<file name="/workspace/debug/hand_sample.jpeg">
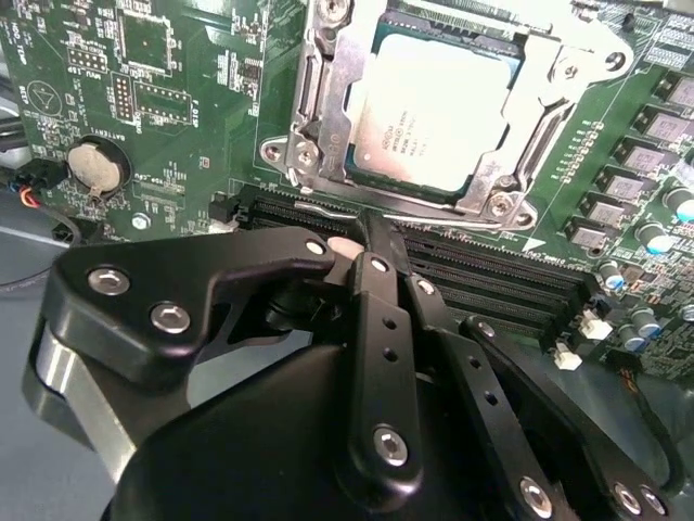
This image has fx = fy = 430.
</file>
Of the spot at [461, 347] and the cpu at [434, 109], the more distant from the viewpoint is the cpu at [434, 109].
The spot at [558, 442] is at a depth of 9.1 cm.
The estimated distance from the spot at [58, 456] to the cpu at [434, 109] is 15.3 cm.
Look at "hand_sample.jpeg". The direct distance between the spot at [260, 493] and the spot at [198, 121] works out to 13.1 cm.
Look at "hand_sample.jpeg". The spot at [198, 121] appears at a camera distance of 15.2 cm.
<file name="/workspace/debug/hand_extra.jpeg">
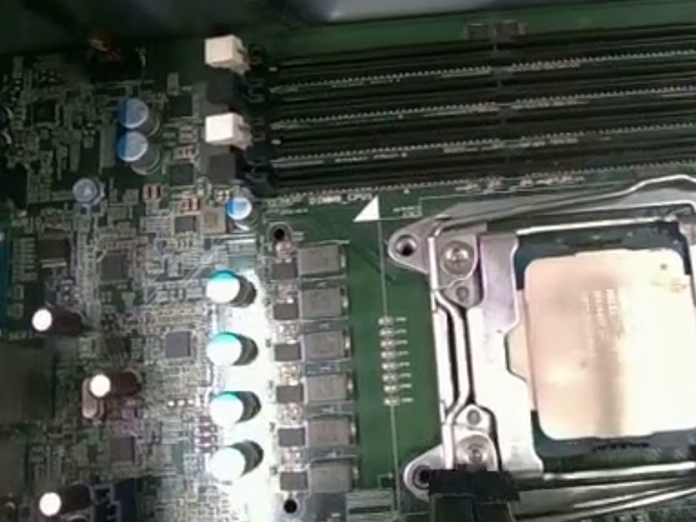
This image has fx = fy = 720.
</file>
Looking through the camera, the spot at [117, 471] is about 18.6 cm away.
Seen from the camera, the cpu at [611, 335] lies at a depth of 16.6 cm.
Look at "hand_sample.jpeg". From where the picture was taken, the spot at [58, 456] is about 12.6 cm away.
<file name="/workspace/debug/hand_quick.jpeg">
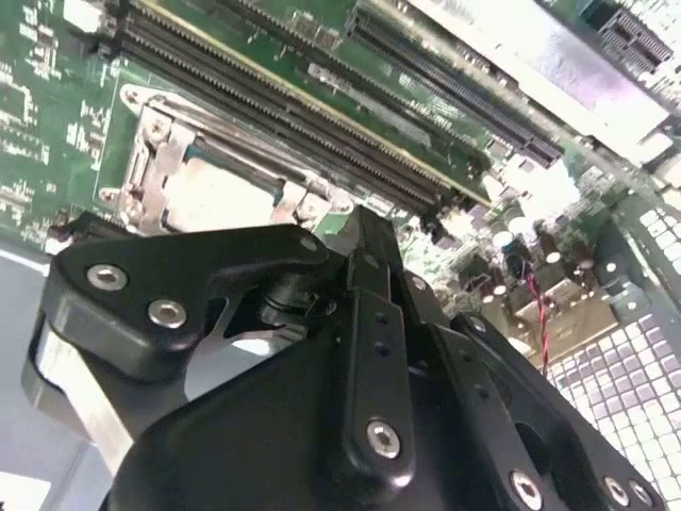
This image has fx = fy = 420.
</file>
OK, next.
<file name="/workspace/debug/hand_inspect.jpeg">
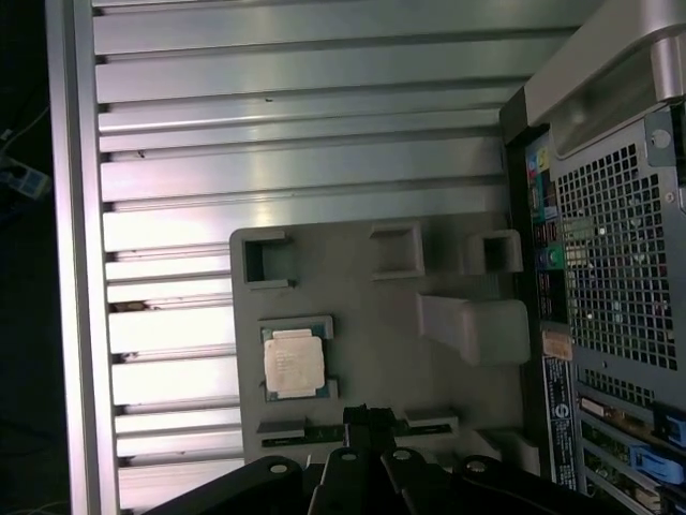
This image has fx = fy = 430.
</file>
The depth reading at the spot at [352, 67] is 34.0 cm.
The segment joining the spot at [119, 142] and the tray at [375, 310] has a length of 24.2 cm.
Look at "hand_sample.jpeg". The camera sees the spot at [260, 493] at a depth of 5.7 cm.
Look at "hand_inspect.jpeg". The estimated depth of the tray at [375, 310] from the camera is 32.7 cm.
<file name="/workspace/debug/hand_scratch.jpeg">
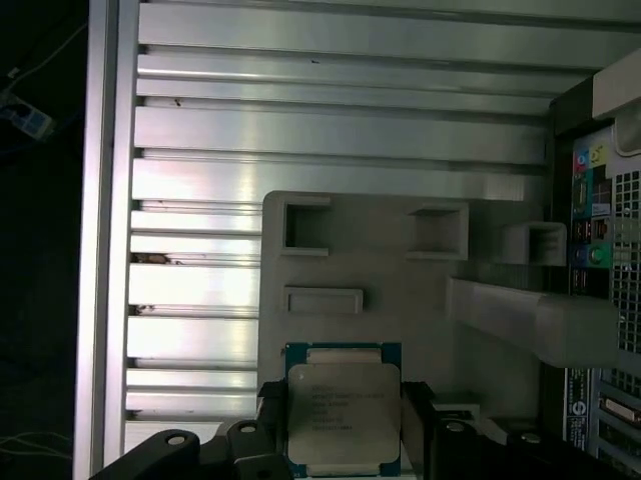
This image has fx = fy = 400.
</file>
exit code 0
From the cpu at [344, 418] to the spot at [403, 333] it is 16.6 cm.
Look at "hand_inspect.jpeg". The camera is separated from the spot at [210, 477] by 32.6 cm.
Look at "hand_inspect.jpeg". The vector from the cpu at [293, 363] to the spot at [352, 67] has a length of 23.7 cm.
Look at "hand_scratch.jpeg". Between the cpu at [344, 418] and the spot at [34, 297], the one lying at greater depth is the spot at [34, 297].
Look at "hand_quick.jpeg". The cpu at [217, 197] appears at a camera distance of 18.3 cm.
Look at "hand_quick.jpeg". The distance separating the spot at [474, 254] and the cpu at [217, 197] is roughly 12.3 cm.
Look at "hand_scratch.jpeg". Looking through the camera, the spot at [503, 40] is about 31.0 cm away.
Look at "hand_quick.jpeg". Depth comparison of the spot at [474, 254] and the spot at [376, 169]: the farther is the spot at [474, 254].
